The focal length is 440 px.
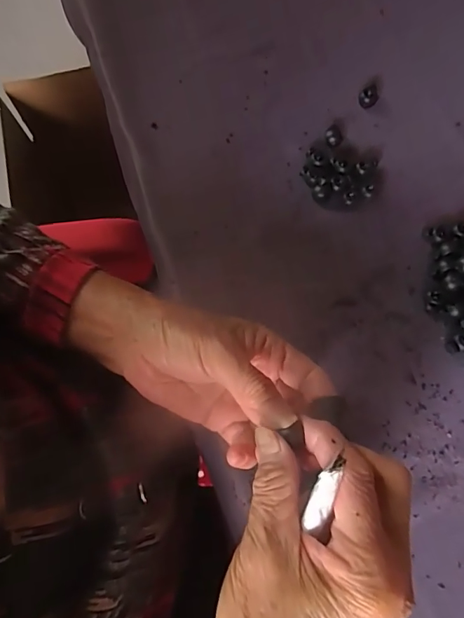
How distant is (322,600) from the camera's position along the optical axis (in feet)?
0.570

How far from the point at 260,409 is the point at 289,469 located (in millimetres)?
34

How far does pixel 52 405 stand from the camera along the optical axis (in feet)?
0.951

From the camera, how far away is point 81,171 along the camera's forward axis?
0.808 metres

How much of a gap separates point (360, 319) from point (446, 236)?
9.5 cm

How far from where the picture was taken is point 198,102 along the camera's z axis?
38.9 cm

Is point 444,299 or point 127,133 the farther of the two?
point 127,133

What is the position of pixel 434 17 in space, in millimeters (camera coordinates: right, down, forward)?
(186, -267, 407)

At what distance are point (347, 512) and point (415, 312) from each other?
19.1cm

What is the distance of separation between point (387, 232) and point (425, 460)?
6.75 inches

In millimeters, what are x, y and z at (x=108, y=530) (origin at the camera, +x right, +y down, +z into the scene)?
(-75, 136, 272)

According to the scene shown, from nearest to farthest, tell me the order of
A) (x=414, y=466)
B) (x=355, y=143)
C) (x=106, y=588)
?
(x=106, y=588) → (x=414, y=466) → (x=355, y=143)

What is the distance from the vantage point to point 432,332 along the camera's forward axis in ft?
1.079

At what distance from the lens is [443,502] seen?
0.975 feet

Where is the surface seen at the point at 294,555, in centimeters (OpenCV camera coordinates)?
(2.6, 10.4, 18.7)

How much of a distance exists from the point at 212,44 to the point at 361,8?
0.145 meters

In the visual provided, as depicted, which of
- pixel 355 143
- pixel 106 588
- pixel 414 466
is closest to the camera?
pixel 106 588

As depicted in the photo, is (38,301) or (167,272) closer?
(38,301)

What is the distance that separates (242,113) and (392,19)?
173 mm

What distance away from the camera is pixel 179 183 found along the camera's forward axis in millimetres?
368

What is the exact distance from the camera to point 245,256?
0.344 m

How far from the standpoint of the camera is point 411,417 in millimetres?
314

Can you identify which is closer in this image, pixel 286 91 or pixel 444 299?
pixel 444 299
